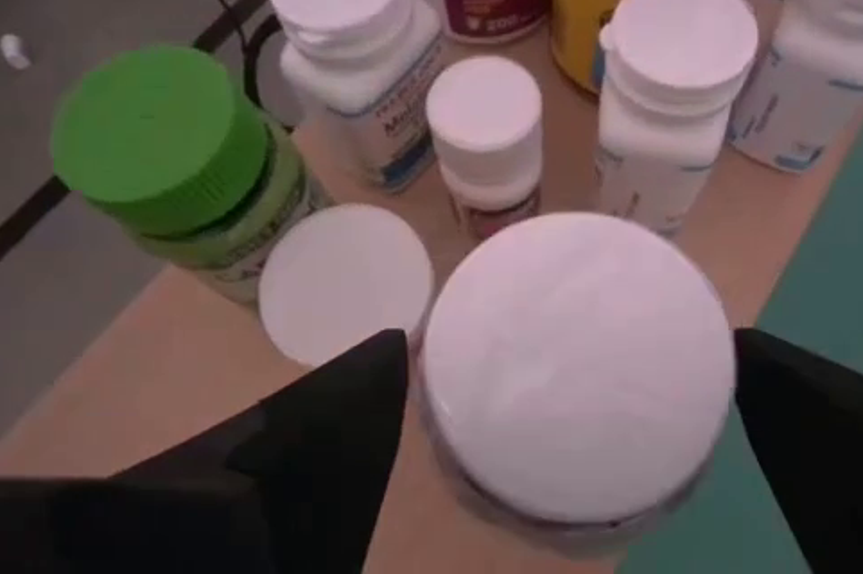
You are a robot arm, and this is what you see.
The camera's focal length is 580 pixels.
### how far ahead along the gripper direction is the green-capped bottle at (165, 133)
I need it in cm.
2.7 cm.

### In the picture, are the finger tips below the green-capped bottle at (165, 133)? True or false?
True.

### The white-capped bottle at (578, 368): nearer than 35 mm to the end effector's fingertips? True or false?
True.

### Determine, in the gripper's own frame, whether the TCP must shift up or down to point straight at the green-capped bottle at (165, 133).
Up.

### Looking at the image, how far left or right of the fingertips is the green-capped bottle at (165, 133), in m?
0.085 m left.

